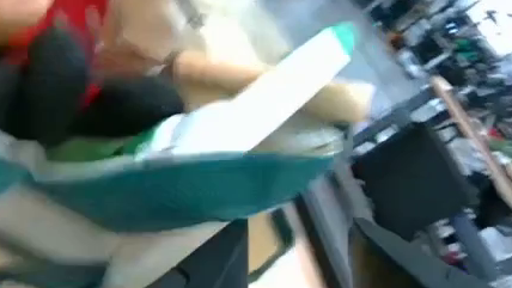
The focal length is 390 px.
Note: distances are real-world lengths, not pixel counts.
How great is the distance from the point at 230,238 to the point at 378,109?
156.23 inches

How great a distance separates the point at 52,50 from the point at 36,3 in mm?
20

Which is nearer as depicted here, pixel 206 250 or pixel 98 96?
pixel 206 250

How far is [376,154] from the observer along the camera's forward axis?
2.291 meters

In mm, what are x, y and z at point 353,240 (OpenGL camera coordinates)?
(25, -25, -98)

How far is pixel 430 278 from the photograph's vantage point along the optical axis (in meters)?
0.068

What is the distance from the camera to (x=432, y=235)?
2309 mm

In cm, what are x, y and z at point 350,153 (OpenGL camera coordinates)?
(61.0, -6.4, -247.5)

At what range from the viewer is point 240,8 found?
0.208 metres

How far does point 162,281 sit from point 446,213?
213.8cm

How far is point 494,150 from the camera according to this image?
2.263 metres

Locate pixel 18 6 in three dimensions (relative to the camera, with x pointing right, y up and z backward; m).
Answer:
(-0.048, 0.028, -0.079)

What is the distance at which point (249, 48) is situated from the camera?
18.8cm

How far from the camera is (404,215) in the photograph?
207.7 centimetres

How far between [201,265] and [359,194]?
2.328 m

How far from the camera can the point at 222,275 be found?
0.230ft

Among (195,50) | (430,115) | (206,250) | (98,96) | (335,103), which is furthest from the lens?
(430,115)

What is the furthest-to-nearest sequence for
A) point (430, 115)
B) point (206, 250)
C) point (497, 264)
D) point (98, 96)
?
point (430, 115) > point (497, 264) > point (98, 96) > point (206, 250)

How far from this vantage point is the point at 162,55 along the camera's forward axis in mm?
194

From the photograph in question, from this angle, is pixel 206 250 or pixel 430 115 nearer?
pixel 206 250

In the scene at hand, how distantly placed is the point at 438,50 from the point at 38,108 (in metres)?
5.004

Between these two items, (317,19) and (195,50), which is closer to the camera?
(195,50)

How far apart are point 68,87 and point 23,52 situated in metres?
0.013
